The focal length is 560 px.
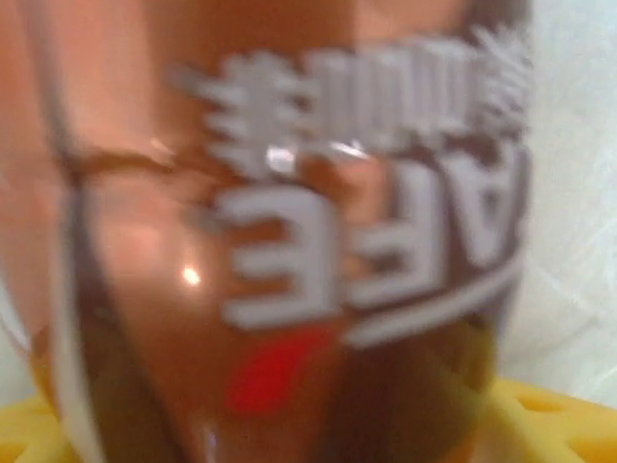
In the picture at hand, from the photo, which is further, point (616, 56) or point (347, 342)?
point (616, 56)

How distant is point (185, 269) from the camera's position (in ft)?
0.200

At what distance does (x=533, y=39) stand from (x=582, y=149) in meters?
0.021

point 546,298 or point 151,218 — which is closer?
point 151,218

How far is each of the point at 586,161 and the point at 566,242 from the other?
0.015 metres

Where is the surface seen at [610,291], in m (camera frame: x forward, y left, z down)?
(0.102, -0.054, 0.011)

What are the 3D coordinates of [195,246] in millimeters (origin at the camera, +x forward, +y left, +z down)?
(61, 12, 2)

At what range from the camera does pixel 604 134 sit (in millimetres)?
98

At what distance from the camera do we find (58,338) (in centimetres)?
6.4

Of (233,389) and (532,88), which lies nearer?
(233,389)

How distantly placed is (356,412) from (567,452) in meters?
0.026

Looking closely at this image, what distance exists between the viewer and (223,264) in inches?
2.42

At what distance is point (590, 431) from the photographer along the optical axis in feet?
0.240

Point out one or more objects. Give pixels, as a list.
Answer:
- brown bottle [270,209]

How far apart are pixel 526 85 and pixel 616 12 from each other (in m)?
0.022

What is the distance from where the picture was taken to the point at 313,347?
0.063 metres

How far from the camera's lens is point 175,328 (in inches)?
2.38

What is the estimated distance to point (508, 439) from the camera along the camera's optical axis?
0.078 meters
